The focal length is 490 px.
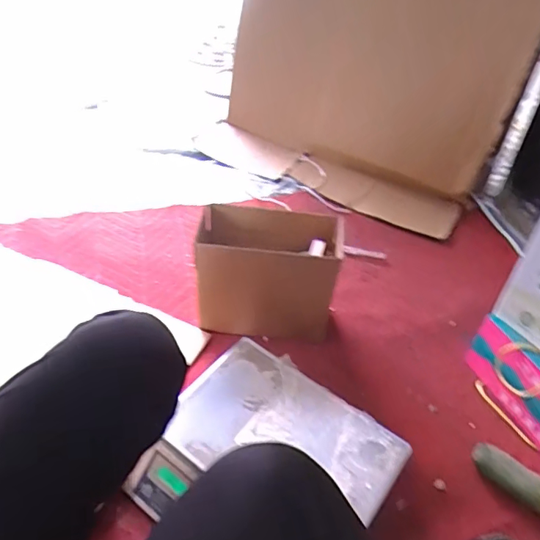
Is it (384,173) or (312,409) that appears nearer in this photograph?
(312,409)

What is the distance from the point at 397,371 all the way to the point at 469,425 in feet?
0.527

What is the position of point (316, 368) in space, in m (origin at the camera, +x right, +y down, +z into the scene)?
(0.093, 0.196, 0.967)

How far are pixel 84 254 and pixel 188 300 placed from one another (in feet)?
0.995

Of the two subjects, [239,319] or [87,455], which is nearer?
[87,455]

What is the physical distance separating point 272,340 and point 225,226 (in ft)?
0.840

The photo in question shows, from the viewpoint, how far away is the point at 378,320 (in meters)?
1.088

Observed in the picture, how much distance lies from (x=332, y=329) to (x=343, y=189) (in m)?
0.591

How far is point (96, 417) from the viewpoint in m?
0.549

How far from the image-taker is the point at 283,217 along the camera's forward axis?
0.947 m

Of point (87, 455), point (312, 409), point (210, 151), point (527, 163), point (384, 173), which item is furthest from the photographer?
point (210, 151)

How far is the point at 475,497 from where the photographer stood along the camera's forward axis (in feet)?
2.635

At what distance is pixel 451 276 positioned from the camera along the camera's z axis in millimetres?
1245

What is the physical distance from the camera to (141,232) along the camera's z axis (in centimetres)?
128.0

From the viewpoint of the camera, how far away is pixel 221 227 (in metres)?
0.980

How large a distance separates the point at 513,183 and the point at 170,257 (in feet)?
3.193

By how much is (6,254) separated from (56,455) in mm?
781

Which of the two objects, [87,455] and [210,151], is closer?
[87,455]

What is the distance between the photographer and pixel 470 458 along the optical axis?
0.840m

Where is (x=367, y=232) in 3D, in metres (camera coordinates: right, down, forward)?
(0.261, -0.100, 1.309)

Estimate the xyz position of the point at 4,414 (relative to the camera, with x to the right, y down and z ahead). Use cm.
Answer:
(-28.7, 15.6, 52.7)

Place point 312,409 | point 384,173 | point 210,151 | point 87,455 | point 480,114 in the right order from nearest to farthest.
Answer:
1. point 87,455
2. point 312,409
3. point 480,114
4. point 384,173
5. point 210,151

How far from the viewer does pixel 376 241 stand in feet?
4.221
